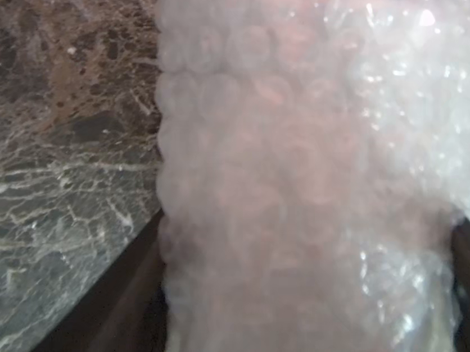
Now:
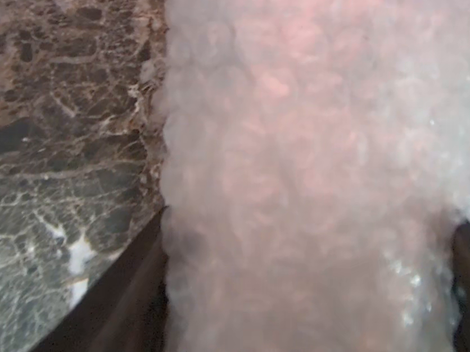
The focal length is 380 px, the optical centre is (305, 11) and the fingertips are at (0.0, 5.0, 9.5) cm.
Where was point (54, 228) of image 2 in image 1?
[123, 216]
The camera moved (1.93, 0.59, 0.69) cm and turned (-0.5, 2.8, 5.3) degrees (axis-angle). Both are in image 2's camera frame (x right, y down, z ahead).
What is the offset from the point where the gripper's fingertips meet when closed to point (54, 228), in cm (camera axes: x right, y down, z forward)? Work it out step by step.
In image 1: (123, 216)
Lens distortion: small
With the camera's turn undone = (123, 216) rotated by (0.5, -2.8, -5.3) degrees = (121, 234)
Parallax in x = 121 − 54 = 67 px
Pixels from centre = 121 − 305 = -184 px
Depth = (focal length × move right − pixels from centre × move ahead) ÷ parallax = (380 × 1.93 − (-184) × 0.69) ÷ 67 = (733.4 − (-126.96)) ÷ 67 = 860.36 ÷ 67 = 12.8 cm
Right of the camera ≈ -8.5 cm
Down from the camera ≈ 6.9 cm
Offset = (right, down, depth) − fingertips = (-8.5, 6.9, 12.8) − (0.0, 5.0, 9.5) = (-8.5, 1.9, 3.3) cm
Between the fingers? no
